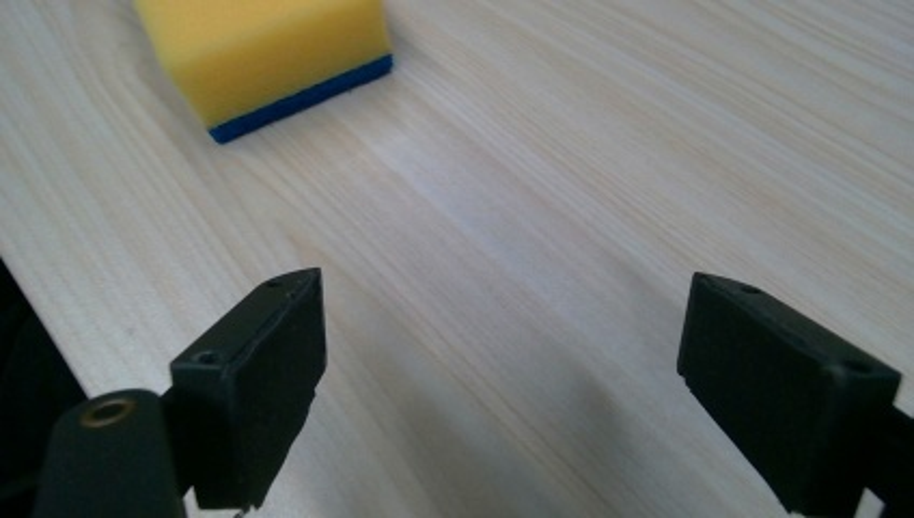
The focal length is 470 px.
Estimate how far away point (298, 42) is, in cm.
14.5
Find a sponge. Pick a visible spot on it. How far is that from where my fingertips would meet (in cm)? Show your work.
Where the fingertips would meet: at (493, 286), depth ≈ 11.2 cm
Sponge: at (257, 57), depth ≈ 14.2 cm
Ahead = object depth - fingertip depth = 14.2 - 11.2 = 3.0 cm
Right of the fingertips ≈ -6.9 cm
Down from the fingertips ≈ -6.8 cm
Straight-line distance = √(ahead² + right² + down²) = √(3.0² + (-6.9)² + (-6.8)²) = 10.1 cm
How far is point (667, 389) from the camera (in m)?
0.12
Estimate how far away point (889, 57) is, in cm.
17.2
